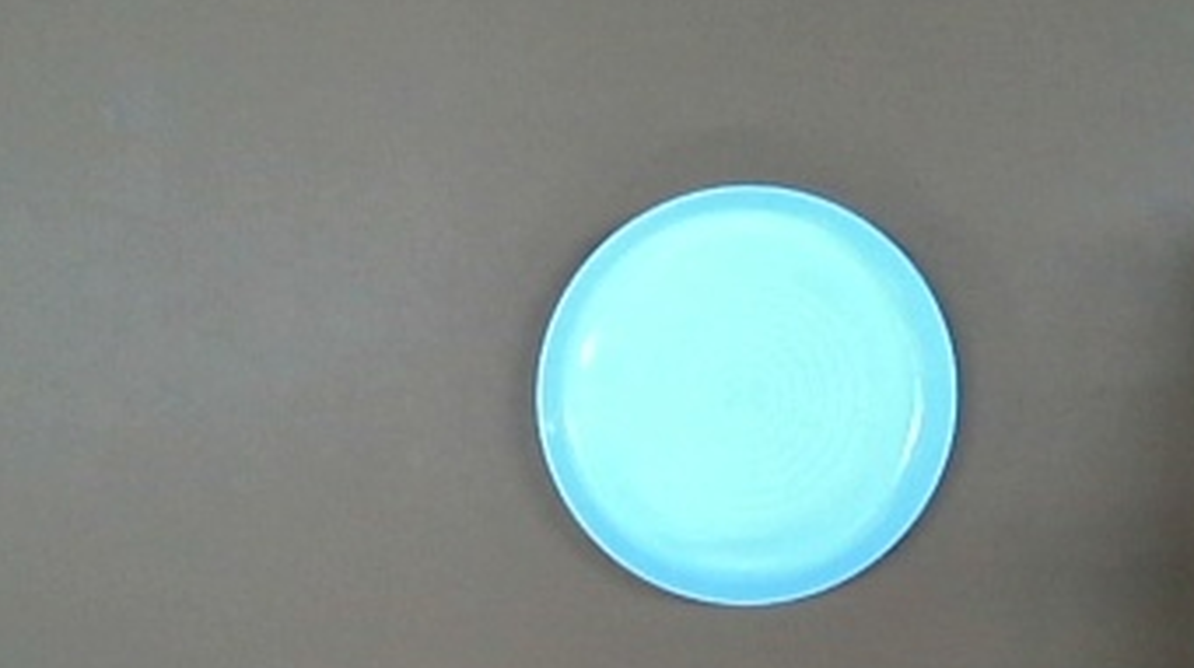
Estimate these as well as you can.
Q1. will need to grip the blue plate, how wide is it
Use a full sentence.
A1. Measured across, the blue plate comes to 18.5 cm.

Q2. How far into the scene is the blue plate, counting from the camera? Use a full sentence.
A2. The blue plate is at a depth of 61.5 cm.

